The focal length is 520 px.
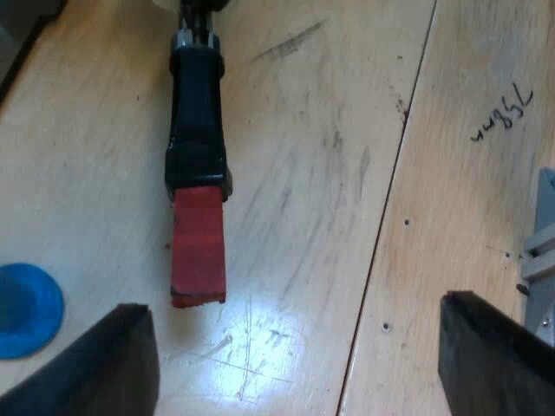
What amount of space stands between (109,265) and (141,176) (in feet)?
0.194

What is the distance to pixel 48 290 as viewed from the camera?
0.930 feet

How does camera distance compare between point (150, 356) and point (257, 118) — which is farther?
point (257, 118)

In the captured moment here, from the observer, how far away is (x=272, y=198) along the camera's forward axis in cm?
33.6

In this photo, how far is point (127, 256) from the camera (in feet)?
1.016

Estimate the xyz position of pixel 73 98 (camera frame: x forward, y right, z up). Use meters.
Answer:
(0.339, -0.135, 0.079)

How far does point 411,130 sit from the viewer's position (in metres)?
0.368

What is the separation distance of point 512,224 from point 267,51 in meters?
0.206

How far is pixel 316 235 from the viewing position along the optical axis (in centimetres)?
33.2

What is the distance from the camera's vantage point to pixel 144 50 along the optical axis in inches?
14.10

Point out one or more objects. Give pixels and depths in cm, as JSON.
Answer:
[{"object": "blue tamper", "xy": [26, 310], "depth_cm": 27.0}]

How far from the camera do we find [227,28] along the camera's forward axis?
37.4cm

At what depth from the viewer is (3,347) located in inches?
10.67

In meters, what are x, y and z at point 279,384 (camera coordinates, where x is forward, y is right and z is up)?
(0.299, -0.003, -0.093)

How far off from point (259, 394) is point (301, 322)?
47 millimetres

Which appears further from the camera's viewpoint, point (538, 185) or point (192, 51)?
point (538, 185)

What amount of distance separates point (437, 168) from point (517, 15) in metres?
0.161

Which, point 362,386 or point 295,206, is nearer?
point 362,386
